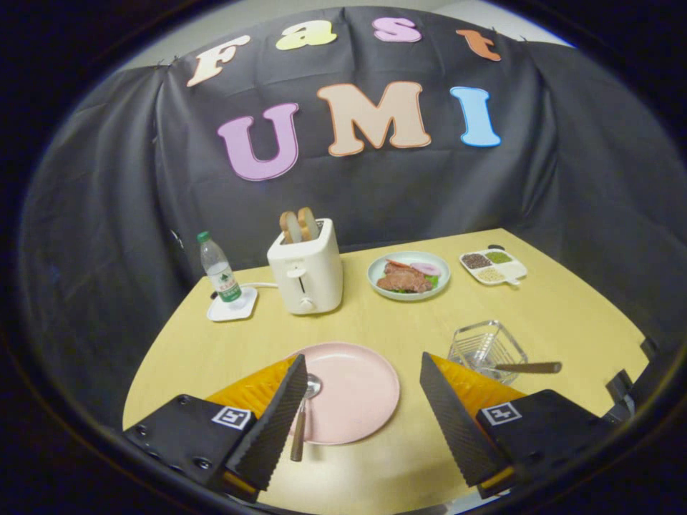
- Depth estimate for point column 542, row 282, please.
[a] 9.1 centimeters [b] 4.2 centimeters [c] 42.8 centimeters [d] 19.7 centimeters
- [c]
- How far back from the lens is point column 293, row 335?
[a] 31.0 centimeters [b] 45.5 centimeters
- [b]
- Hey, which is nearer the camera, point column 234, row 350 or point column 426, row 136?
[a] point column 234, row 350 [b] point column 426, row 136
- [a]
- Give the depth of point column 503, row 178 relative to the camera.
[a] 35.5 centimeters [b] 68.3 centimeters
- [b]
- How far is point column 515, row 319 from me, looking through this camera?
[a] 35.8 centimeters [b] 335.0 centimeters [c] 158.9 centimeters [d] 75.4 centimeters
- [a]
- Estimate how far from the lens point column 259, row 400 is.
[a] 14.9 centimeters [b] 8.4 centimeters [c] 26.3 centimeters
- [b]
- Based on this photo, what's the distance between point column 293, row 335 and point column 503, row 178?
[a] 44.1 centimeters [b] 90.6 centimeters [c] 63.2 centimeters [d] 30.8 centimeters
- [b]
